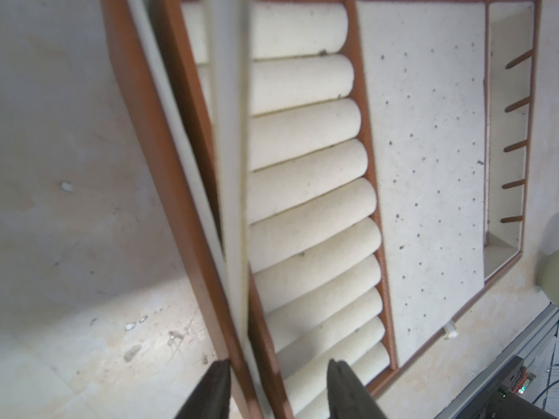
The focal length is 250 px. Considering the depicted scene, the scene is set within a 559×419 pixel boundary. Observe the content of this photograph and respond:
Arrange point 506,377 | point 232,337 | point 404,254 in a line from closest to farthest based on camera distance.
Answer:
point 232,337, point 404,254, point 506,377

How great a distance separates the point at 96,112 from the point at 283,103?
0.07 m

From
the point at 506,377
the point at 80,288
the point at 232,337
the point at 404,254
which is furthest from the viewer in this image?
the point at 506,377

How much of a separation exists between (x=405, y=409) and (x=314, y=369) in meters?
0.24

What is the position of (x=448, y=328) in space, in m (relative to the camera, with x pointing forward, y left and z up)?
(0.147, -0.099, -0.066)

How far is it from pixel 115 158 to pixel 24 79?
3.5 centimetres

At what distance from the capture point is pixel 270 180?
0.08m

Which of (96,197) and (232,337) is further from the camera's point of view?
(96,197)

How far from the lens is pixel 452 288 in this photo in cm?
14.7

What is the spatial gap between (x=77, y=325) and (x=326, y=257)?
4.29 inches

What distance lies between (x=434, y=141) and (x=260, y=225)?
0.327 feet

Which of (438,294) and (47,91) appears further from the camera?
(438,294)

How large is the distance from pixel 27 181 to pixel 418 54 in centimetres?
16.3

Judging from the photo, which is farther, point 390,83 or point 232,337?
point 390,83

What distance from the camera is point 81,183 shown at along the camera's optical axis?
9.9 centimetres

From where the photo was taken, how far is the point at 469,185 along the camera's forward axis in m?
0.15

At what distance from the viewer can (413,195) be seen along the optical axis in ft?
0.40

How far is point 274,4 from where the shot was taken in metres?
0.08

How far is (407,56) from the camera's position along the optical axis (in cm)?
11.0

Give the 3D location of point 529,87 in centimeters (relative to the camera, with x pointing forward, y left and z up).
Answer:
(16.5, -15.5, 7.1)

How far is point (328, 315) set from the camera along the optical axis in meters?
0.10

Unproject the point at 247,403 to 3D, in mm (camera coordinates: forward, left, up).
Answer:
(81, 11, -61)

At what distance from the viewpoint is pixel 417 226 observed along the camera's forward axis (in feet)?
0.41
